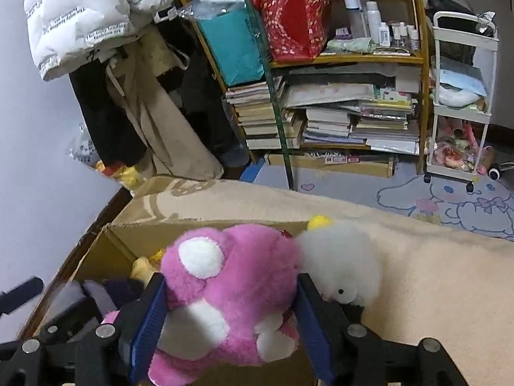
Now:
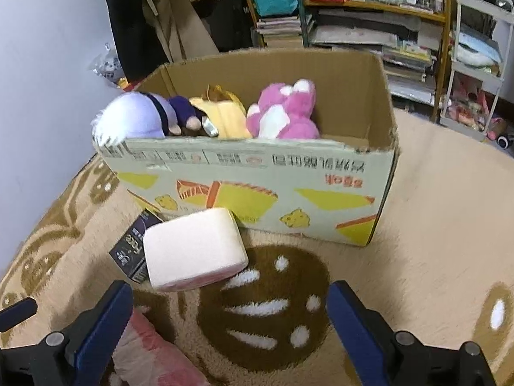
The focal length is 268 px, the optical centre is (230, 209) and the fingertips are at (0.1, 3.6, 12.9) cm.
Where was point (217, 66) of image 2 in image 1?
[154, 232]
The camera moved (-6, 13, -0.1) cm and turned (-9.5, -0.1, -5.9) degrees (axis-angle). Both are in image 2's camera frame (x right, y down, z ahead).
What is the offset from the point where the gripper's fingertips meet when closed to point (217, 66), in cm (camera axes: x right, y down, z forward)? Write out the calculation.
In image 1: (154, 232)
Lens distortion: too large to triangulate
Depth ~ 26.4 cm
Right of the camera ~ -1.4 cm
Down from the camera ~ -15.8 cm
From the fingertips = (right, down, depth) - fingertips = (-1.4, -15.8, 26.4) - (0.1, 3.6, 12.9) = (-1.5, -19.4, 13.5) cm
Is that point where the fingertips would close? no
